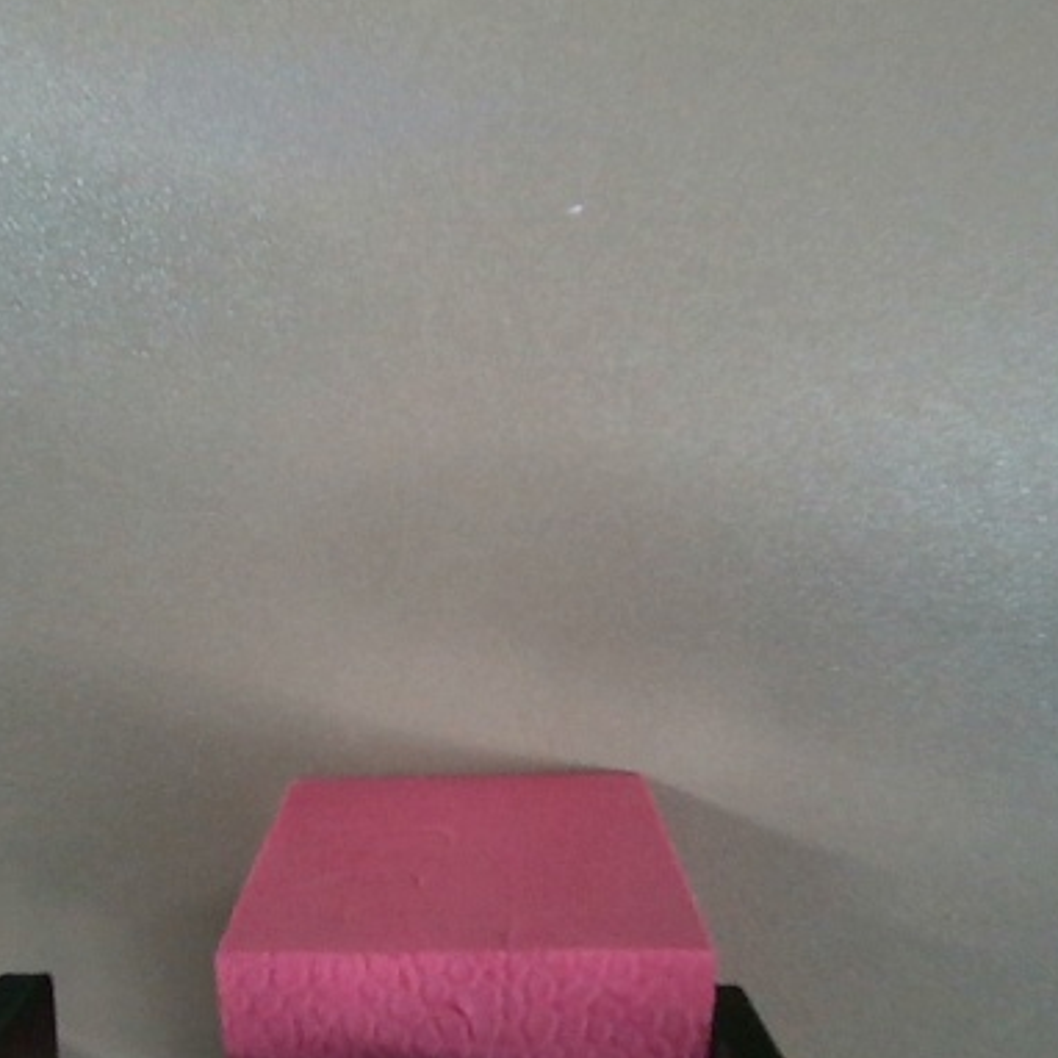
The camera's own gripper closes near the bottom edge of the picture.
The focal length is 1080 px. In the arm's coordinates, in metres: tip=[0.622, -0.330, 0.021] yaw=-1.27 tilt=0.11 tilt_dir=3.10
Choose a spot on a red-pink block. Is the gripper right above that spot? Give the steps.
Red-pink block: at (466, 1020)
Spot straight below the gripper: (373, 1038)
Offset right in the image ≈ 0.015 m
Offset up in the image ≈ 0.022 m
Image right, in the arm's axes = (cos(yaw), sin(yaw)) = (cos(-1.27), sin(-1.27)) = (0.296, -0.955)
Image up, in the arm's axes = (-sin(yaw), cos(yaw)) = (0.955, 0.296)
Move = offset right · image right + offset up · image up = 0.015 · (0.296, -0.955) + 0.022 · (0.955, 0.296) = (0.025, -0.008) m
Goal = tip + move = (0.622, -0.330) + (0.025, -0.008) = (0.647, -0.338) m
Distance to move = √(0.025² + (-0.008)²) = 0.026 m
Lined up (within 0.02 m)? 0.026 ≥ 0.02, so no
